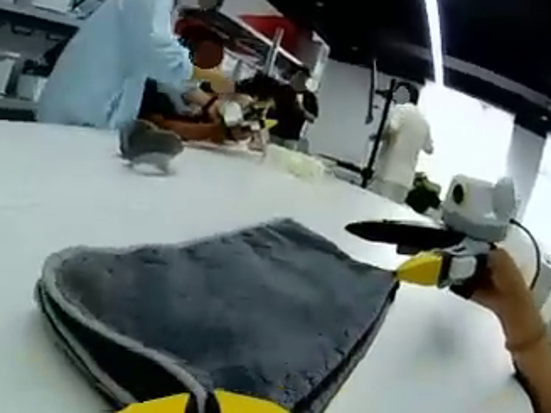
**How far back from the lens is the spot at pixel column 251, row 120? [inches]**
53.2in

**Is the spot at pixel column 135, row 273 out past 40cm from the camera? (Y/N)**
N

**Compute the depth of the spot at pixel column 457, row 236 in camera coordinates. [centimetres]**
36.5cm

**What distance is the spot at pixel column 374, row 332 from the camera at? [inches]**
12.5in

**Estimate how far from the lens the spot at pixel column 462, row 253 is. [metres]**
0.312m

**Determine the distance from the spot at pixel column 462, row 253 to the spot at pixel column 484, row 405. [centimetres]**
14.8cm

